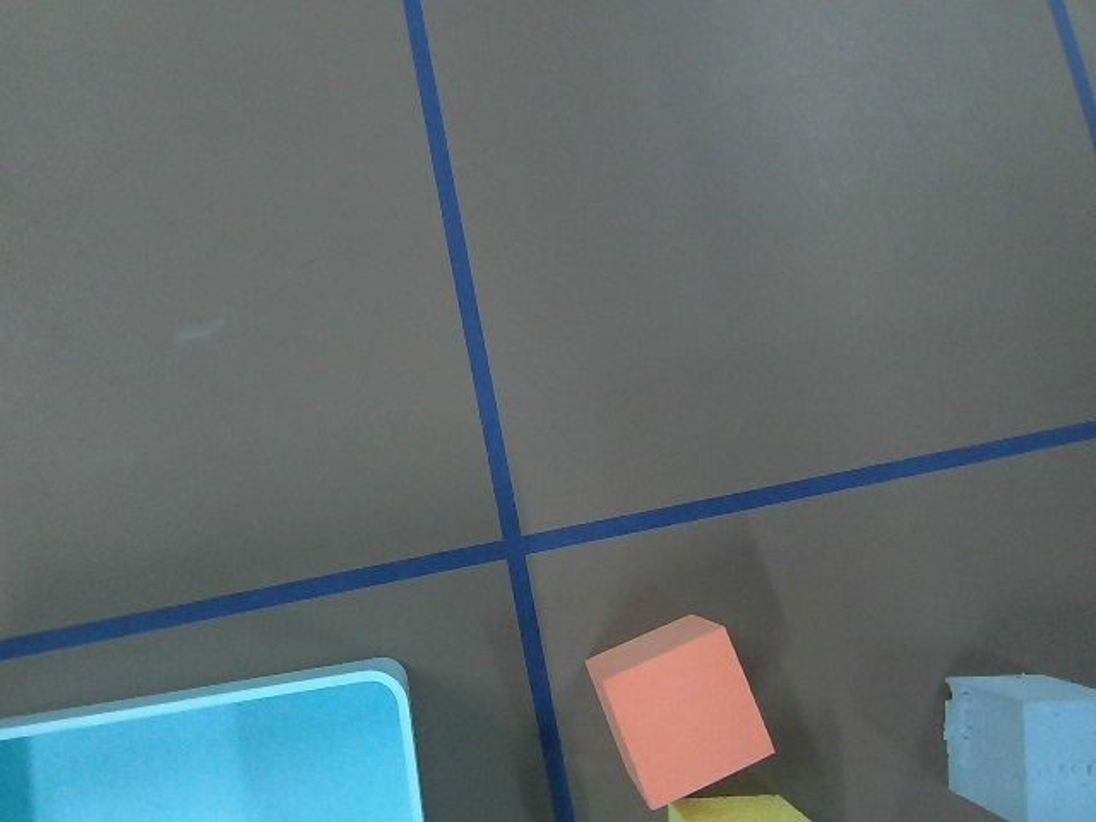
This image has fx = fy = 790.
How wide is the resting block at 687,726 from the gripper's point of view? 6.5 centimetres.
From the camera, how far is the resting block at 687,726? 36.0 centimetres.
